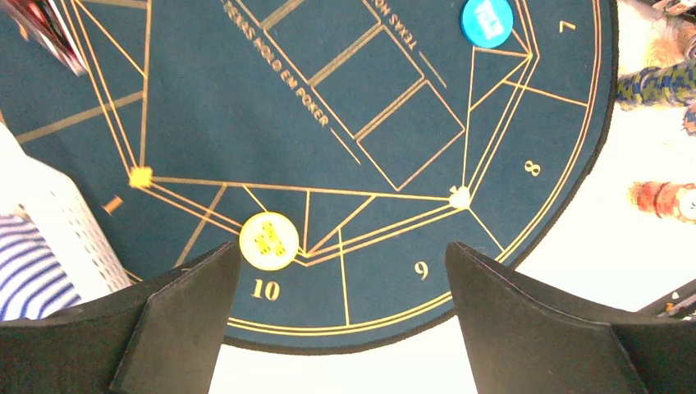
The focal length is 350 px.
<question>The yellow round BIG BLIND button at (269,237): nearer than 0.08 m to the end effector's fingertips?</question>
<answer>No.</answer>
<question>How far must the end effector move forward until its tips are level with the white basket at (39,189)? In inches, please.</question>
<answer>2 in.</answer>
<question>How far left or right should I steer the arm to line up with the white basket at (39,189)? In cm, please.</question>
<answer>Left 17 cm.</answer>
